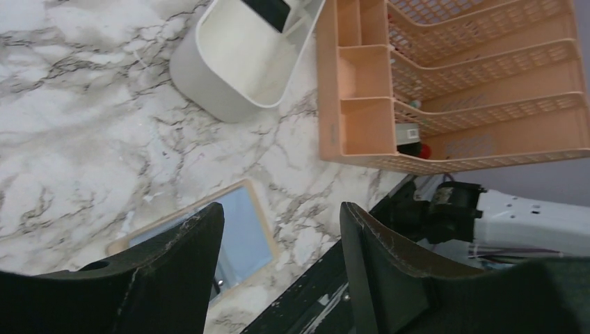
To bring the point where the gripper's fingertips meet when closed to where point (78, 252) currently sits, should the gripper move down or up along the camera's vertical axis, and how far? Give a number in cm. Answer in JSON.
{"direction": "down", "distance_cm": 4.8}

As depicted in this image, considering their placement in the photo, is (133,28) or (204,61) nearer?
(204,61)

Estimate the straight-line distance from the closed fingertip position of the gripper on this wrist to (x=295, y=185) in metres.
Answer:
0.26

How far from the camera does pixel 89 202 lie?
252 millimetres

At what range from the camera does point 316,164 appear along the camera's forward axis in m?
0.44

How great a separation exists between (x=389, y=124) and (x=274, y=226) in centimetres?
21.4

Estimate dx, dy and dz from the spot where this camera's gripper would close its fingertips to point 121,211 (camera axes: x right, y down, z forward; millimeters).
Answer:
(-150, 17, 118)

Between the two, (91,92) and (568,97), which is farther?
(568,97)

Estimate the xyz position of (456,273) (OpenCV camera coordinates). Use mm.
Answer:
(32, 21, 61)

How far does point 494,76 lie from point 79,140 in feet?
2.06

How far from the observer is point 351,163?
0.48 m

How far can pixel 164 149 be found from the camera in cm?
29.9

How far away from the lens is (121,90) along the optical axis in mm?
278

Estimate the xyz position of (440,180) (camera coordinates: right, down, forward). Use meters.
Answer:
(0.335, 0.023, 0.704)

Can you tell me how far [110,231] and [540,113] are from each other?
622mm

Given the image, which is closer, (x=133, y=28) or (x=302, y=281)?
(x=133, y=28)

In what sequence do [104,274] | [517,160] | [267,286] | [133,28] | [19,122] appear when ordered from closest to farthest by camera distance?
1. [104,274]
2. [19,122]
3. [133,28]
4. [267,286]
5. [517,160]

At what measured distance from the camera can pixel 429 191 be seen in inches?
25.99

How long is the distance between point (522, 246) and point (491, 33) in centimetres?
37.6

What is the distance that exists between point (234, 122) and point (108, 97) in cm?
12.5

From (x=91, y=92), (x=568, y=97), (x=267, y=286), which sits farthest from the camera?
(x=568, y=97)

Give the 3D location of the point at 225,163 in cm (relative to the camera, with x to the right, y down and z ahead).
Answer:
(-8.2, -0.8, 34.2)

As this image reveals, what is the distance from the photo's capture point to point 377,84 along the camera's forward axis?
0.45 metres

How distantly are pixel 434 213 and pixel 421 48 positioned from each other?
326mm

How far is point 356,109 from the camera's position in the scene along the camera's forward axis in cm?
45.7

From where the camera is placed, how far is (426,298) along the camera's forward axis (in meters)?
0.06

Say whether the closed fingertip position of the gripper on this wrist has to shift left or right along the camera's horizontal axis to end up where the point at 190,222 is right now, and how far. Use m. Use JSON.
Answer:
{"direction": "left", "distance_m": 0.033}
